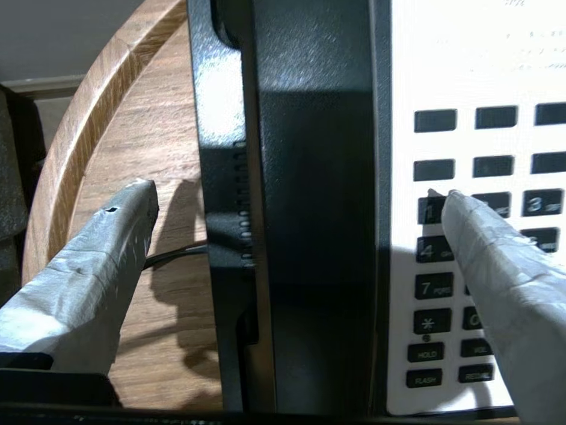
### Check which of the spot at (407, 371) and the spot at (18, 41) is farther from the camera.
The spot at (18, 41).

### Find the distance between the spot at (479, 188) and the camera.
~0.143m.

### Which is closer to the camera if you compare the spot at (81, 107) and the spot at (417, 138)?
The spot at (417, 138).

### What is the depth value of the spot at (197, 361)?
~0.190m.

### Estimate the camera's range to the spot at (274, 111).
~0.115m.

